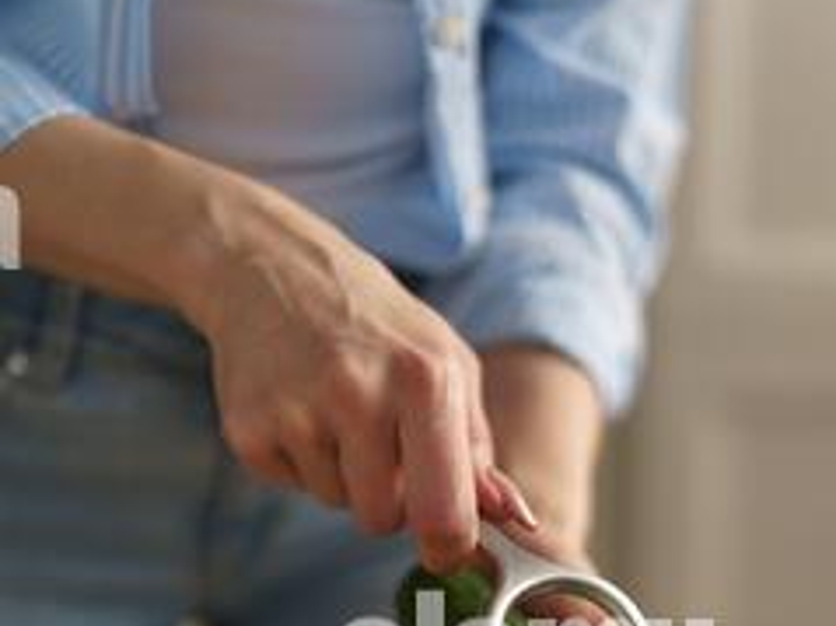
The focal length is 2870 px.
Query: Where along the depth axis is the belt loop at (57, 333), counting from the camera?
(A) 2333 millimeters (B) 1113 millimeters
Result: (B) 1113 millimeters
